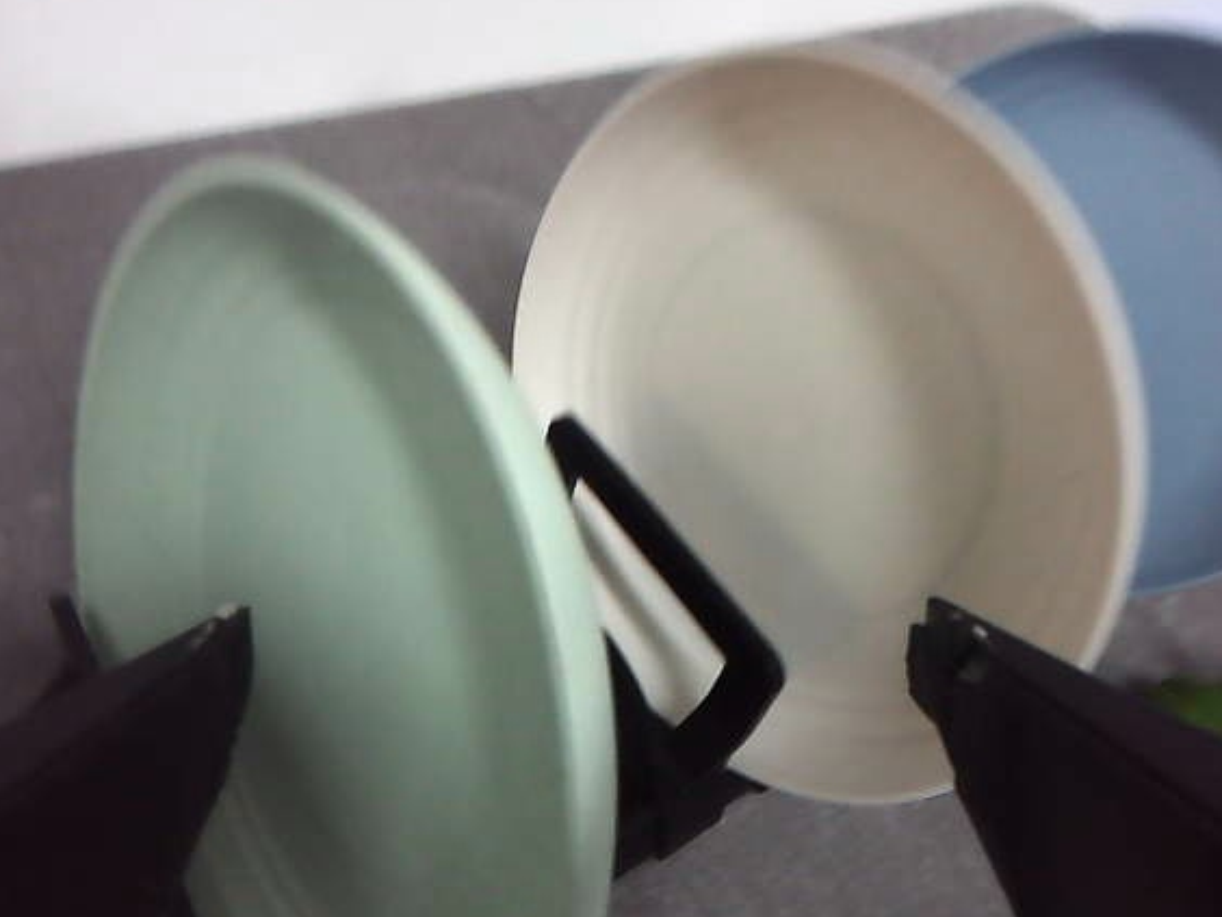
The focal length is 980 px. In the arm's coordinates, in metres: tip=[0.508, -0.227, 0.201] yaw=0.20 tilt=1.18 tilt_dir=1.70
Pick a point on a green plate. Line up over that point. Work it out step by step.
Green plate: at (308, 445)
Spot straight below the gripper: (568, 714)
Error right in the picture: about -0.057 m
Error up in the picture: about 0.087 m
Picture right, in the arm's axes = (cos(yaw), sin(yaw)) = (cos(0.20), sin(0.20)) = (0.980, 0.199)
Picture up, in the arm's axes = (-sin(yaw), cos(yaw)) = (-0.199, 0.980)
Move = error right * picture right + error up * picture up = -0.057 * (0.980, 0.199) + 0.087 * (-0.199, 0.980) = (-0.073, 0.074) m
New position = tip + move = (0.508, -0.227) + (-0.073, 0.074) = (0.435, -0.153) m
Length of the move = sqrt((-0.073)^2 + 0.074^2) = 0.104 m
Lined up before the move (within 0.02 m)? 0.104 >= 0.02, so no
